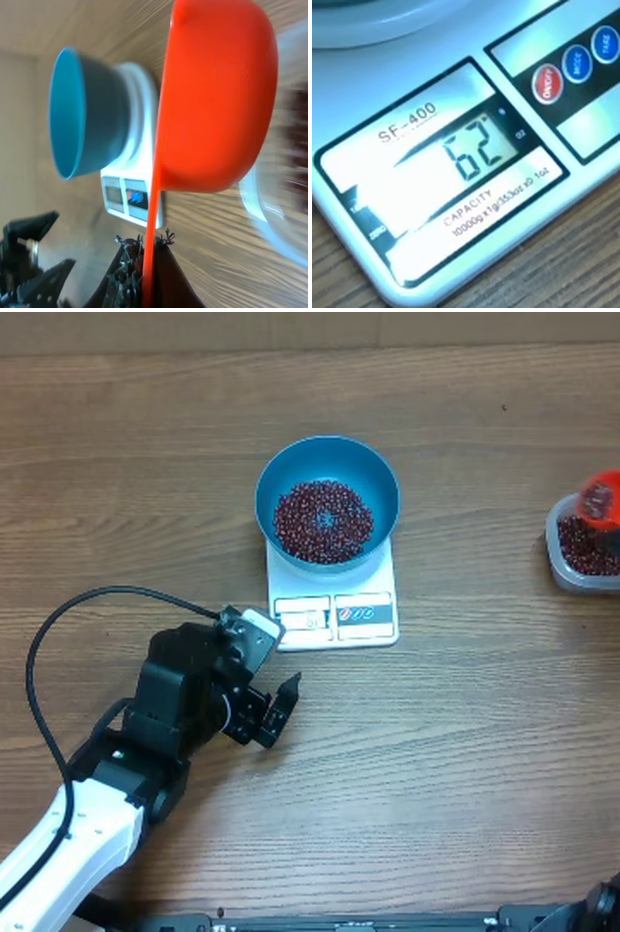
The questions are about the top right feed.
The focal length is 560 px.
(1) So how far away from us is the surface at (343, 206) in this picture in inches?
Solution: About 7.0 in.
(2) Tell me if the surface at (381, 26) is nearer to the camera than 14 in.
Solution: Yes.
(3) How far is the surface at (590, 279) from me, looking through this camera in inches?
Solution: About 7.4 in.
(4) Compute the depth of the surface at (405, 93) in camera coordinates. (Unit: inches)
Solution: About 7.7 in.
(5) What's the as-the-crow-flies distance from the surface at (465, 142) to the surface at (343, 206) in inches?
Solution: About 1.8 in.
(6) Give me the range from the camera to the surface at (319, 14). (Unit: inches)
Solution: About 7.6 in.
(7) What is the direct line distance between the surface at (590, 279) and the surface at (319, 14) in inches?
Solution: About 5.1 in.
